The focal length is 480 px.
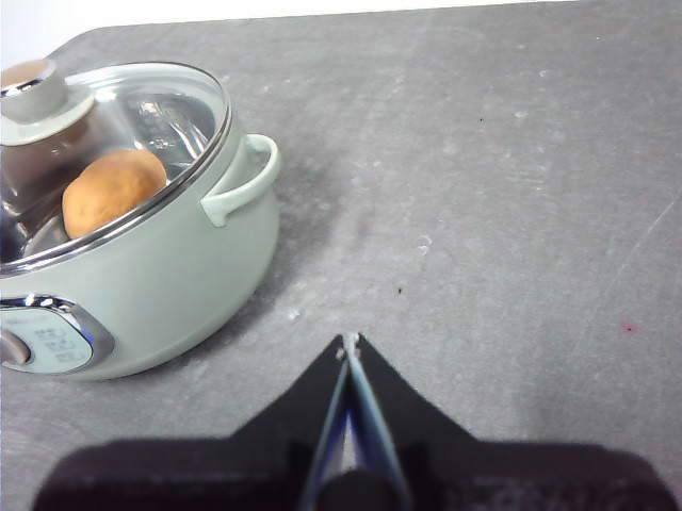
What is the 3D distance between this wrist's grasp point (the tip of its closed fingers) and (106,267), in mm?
204

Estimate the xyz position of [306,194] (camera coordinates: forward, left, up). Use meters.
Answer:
(0.481, 0.043, 0.060)

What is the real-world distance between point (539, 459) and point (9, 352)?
338mm

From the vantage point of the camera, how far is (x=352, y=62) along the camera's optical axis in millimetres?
652

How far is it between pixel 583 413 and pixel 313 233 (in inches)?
10.11

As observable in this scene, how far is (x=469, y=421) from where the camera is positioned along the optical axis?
30.1cm

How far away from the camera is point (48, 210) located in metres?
0.420

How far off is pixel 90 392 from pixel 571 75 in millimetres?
563

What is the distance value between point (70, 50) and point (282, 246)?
73.1 cm

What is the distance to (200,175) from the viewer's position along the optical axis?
0.992ft

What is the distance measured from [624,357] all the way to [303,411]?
0.963 feet

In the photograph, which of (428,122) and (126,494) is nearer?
(126,494)

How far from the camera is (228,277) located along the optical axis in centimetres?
34.4

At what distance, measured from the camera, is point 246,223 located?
34.4cm

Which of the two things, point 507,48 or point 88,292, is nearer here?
point 88,292

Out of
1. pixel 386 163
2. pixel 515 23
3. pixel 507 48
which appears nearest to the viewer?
pixel 386 163

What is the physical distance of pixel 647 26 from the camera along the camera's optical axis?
0.578m

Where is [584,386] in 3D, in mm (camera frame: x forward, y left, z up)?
(303, -147, -84)

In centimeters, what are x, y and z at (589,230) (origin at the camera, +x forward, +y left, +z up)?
(38.5, -19.1, 1.9)

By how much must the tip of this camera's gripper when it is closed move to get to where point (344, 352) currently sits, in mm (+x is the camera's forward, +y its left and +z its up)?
(-19, 1, 2)

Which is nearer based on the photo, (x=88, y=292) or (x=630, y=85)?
(x=88, y=292)

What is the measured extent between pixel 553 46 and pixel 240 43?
465mm

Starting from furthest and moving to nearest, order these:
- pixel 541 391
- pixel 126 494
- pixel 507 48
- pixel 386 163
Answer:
pixel 507 48 → pixel 386 163 → pixel 541 391 → pixel 126 494

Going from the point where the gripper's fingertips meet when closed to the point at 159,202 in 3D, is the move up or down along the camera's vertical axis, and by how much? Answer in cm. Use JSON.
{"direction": "up", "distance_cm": 5.6}

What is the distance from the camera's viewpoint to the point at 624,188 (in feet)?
1.339

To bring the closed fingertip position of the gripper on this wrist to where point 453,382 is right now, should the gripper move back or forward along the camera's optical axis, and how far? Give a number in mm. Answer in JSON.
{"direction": "forward", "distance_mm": 186}

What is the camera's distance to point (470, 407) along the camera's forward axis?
12.08 inches
